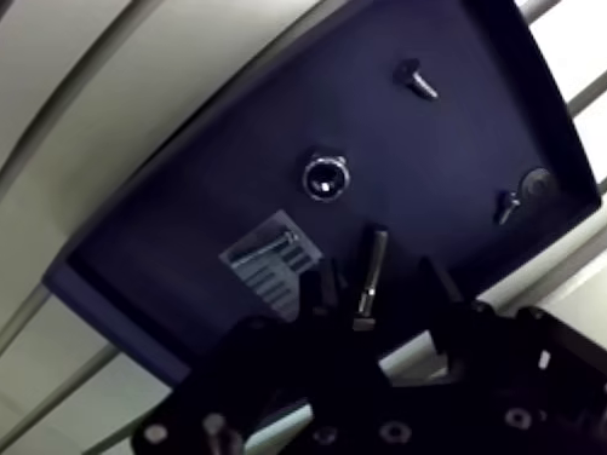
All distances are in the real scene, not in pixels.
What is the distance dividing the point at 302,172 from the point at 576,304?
17.1cm

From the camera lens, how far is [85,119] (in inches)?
6.79

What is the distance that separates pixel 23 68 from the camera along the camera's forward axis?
159 mm

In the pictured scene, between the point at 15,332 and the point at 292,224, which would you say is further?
the point at 15,332

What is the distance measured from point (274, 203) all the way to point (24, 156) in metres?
0.117

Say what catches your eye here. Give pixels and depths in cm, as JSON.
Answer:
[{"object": "white label", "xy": [264, 257], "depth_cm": 20.1}, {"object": "dark tray", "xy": [461, 126], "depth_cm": 17.7}, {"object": "small screw", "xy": [505, 208], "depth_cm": 19.2}, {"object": "short bolt", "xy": [417, 80], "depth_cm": 16.2}, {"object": "nut", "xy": [324, 176], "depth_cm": 17.8}]

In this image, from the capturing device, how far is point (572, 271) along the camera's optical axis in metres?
0.217

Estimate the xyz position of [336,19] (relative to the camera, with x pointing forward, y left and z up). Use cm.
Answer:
(13.7, -1.1, 6.6)

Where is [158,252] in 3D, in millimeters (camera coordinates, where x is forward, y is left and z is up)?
(198, 64, -11)

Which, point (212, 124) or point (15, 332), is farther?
point (15, 332)

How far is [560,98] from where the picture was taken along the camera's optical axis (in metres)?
0.148

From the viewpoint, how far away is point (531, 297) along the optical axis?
226mm

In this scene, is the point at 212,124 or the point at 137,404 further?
the point at 137,404

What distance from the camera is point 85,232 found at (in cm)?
16.9

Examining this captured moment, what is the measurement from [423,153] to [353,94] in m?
0.038

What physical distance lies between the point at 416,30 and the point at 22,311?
0.793 feet

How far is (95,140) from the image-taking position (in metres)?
0.177

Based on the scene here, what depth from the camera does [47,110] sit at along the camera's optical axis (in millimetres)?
175
